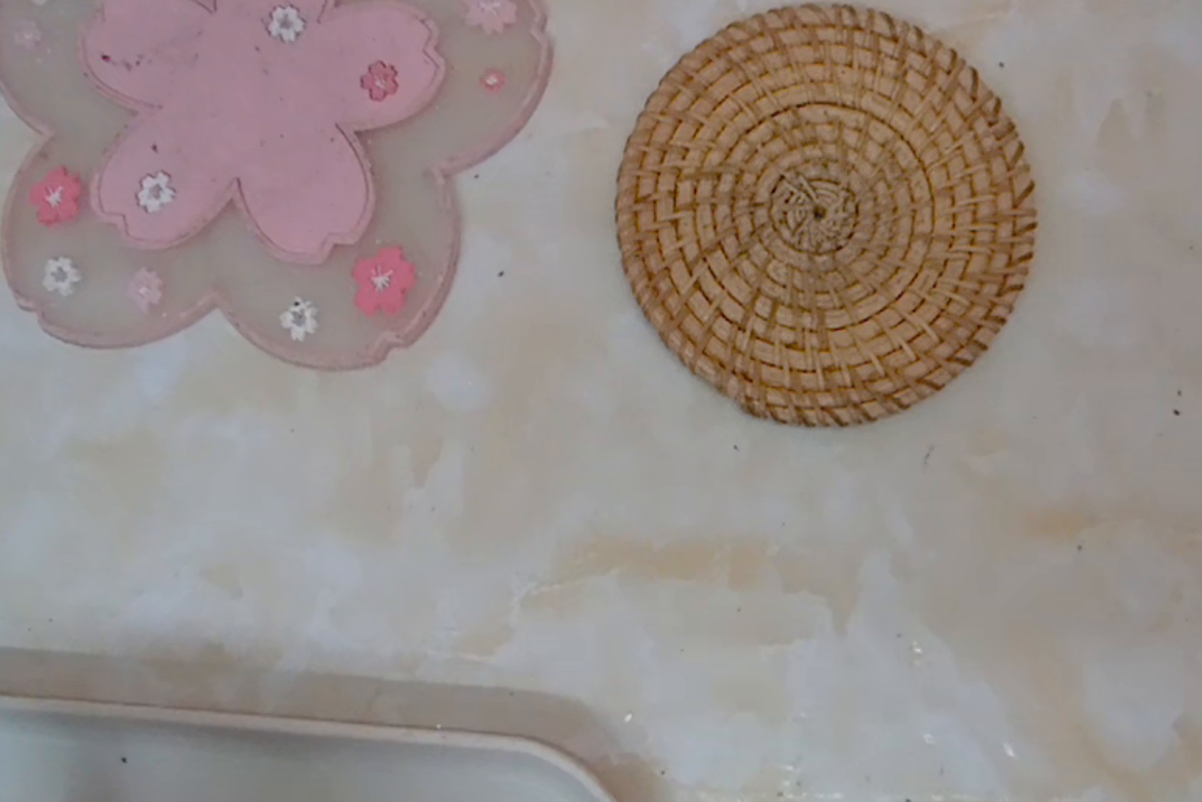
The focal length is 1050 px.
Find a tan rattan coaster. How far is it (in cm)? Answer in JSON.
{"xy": [821, 170], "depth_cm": 27.5}
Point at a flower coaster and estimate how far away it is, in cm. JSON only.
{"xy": [260, 66], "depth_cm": 28.6}
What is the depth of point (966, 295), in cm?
26.6
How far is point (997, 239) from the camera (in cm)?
26.8
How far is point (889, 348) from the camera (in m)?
0.26
